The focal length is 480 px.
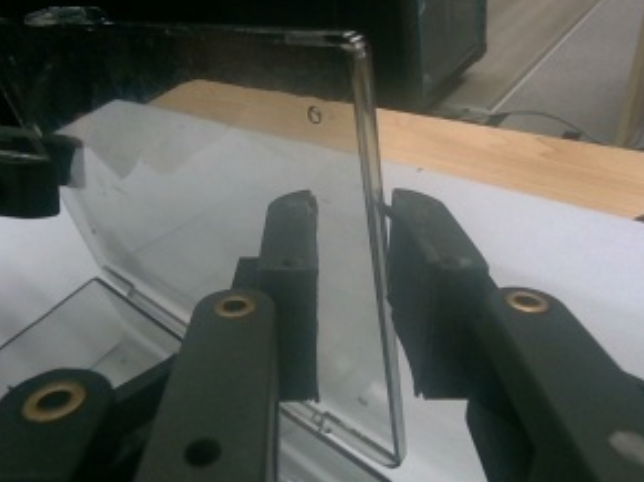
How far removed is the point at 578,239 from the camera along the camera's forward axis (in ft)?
0.855

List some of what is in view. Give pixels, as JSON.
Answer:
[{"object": "thin pane", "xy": [215, 193]}]

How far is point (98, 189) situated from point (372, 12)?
134.6cm

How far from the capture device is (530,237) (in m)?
0.269

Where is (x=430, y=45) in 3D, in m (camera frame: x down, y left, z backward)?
(-0.647, -0.359, -1.582)

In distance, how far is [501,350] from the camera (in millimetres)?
63

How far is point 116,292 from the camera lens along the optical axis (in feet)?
0.786

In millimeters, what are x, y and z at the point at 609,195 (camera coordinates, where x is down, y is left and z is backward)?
(-30, -188, -313)

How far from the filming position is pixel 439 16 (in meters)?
1.582

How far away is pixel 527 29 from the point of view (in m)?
2.163

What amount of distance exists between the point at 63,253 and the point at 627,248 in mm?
358

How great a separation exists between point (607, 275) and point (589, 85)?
5.725 feet

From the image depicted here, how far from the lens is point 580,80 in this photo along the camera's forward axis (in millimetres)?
1722

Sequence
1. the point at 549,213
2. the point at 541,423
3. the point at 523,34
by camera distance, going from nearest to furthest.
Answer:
the point at 541,423, the point at 549,213, the point at 523,34

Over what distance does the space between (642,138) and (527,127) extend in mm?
318

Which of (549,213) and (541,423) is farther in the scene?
(549,213)

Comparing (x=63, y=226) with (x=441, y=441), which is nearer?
(x=441, y=441)

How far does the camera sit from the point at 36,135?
0.218m
